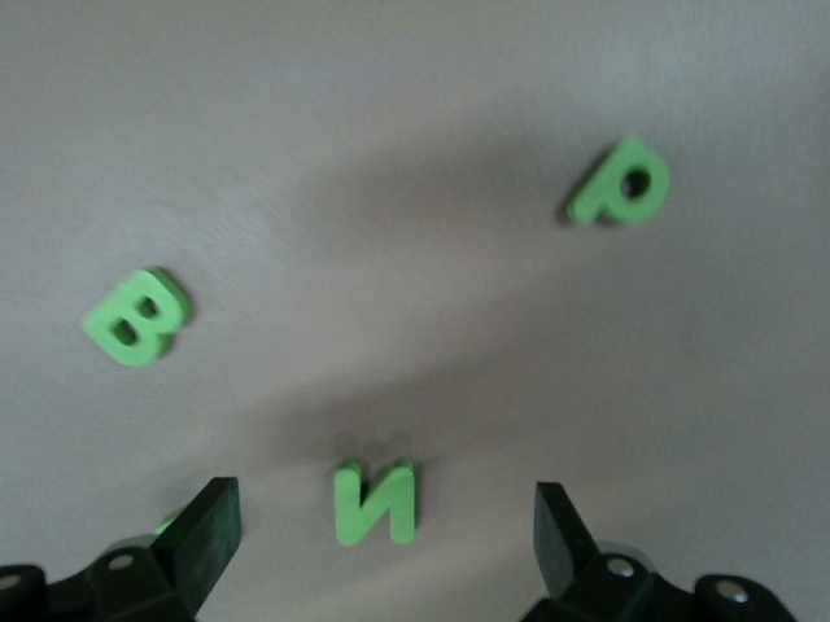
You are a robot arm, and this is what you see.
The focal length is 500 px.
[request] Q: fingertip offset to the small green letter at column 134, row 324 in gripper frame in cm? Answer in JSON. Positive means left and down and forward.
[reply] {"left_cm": 8.6, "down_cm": -5.9, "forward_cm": 0.9}
